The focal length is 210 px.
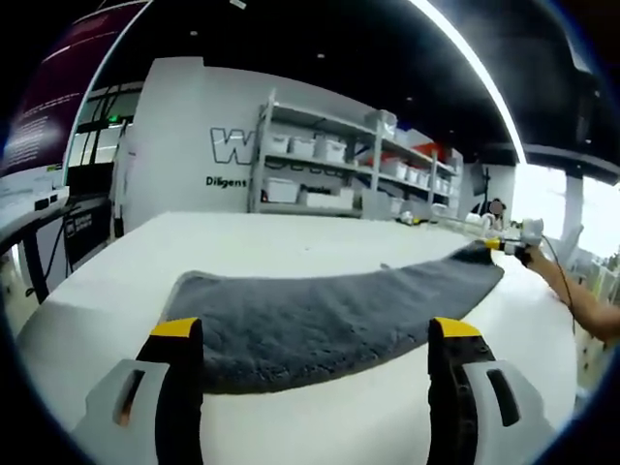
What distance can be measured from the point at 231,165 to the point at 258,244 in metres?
2.279

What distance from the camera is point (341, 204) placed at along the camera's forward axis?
8.889 ft

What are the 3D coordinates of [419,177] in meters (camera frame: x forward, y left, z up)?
(3.207, -1.862, 0.952)

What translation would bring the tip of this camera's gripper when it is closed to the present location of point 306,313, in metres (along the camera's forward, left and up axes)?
(0.085, 0.006, -0.037)

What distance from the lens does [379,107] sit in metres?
3.092

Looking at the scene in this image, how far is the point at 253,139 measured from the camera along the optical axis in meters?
2.411

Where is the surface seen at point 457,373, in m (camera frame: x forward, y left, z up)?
(0.056, -0.062, -0.061)

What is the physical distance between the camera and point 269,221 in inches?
32.96

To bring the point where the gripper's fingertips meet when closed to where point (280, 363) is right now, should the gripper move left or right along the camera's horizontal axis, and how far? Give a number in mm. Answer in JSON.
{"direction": "left", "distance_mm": 23}

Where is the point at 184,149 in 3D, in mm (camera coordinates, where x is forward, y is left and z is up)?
(1996, 1580, 998)

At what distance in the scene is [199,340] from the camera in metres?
0.088

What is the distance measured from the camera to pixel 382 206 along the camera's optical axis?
2.505 meters

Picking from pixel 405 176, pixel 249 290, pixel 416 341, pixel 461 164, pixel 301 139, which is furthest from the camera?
pixel 461 164

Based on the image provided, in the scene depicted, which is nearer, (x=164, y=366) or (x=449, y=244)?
(x=164, y=366)

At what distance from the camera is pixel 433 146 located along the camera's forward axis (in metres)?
4.132

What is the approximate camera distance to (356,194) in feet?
9.431

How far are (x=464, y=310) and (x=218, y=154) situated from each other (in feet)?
8.871

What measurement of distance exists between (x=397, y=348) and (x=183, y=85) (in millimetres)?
3028

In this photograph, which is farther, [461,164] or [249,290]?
[461,164]

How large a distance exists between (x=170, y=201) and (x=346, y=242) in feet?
7.842

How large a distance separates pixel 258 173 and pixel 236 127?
92.7cm

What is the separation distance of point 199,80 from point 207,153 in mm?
1055

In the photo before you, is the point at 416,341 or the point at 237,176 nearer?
the point at 416,341

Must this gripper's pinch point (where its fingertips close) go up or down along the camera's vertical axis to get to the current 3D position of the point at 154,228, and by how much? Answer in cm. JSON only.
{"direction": "up", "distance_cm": 6.1}

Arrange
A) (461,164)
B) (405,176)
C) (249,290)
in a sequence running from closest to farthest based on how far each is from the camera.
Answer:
(249,290), (405,176), (461,164)

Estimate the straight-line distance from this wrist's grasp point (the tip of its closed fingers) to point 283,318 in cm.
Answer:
8.3

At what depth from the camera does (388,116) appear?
2.577 m
